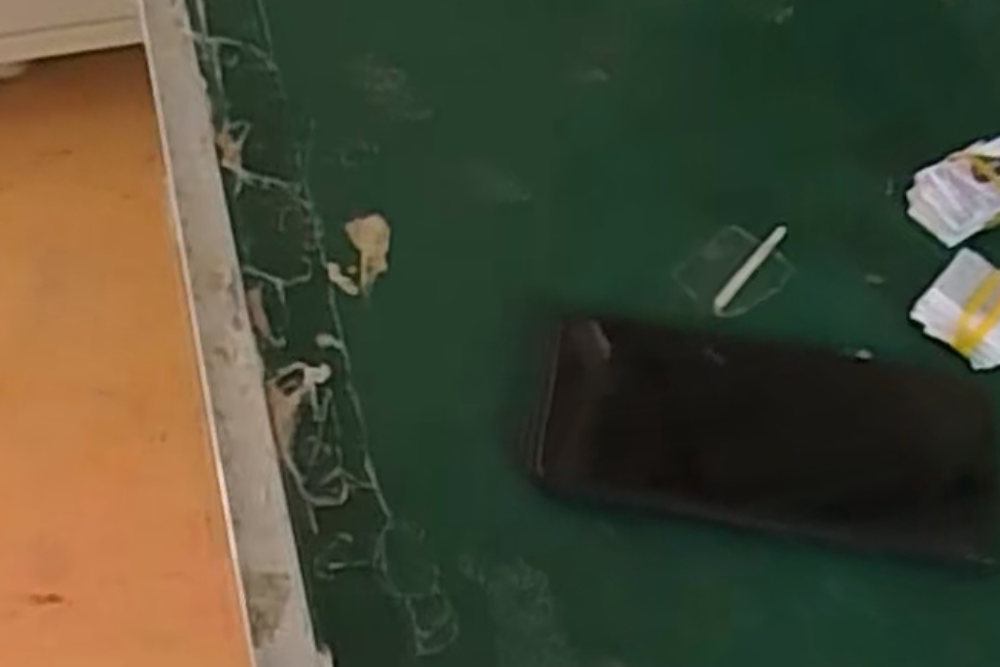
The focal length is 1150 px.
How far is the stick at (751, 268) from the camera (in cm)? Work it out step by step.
Opposite edges: (784, 224), (713, 312)
Real size ≈ 4.5 cm
Size in the image = √((784 - 713)² + (312 - 224)²) = 113 px
Depth = focal length · real size / size in the image = 1150 · 4.5 / 113 = 45.8 cm
